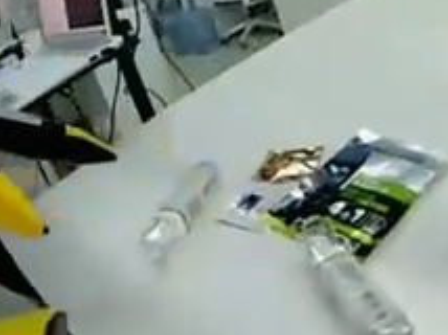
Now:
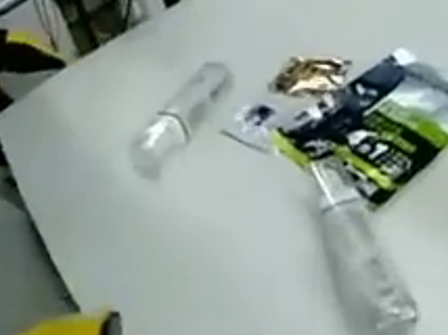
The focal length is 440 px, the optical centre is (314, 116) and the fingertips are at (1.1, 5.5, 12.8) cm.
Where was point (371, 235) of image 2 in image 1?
[361, 277]
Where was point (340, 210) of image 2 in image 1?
[329, 264]
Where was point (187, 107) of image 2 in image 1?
[184, 202]
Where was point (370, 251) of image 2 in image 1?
[362, 288]
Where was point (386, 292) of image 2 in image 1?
[380, 316]
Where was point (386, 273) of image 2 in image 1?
[378, 301]
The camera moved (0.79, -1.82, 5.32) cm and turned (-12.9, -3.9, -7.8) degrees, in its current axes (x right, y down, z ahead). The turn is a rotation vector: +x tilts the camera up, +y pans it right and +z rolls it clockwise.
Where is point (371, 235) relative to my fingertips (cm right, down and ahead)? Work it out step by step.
Same point in image 1: (361, 277)
Lens distortion: too large to triangulate
Estimated depth ≈ 23.3 cm
Right of the camera ≈ 3.1 cm
Down from the camera ≈ 6.5 cm
Offset = (right, down, depth) − fingertips = (3.1, 6.5, 23.3) − (1.1, 5.5, 12.8) = (2.0, 1.0, 10.5) cm
Between the fingers? no
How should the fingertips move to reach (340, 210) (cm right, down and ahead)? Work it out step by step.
Same point in image 1: (329, 264)
Lens distortion: too large to triangulate
Estimated depth ≈ 24.6 cm
Right of the camera ≈ 1.4 cm
Down from the camera ≈ 5.4 cm
Offset = (right, down, depth) − fingertips = (1.4, 5.4, 24.6) − (1.1, 5.5, 12.8) = (0.3, -0.1, 11.8) cm
Between the fingers? no
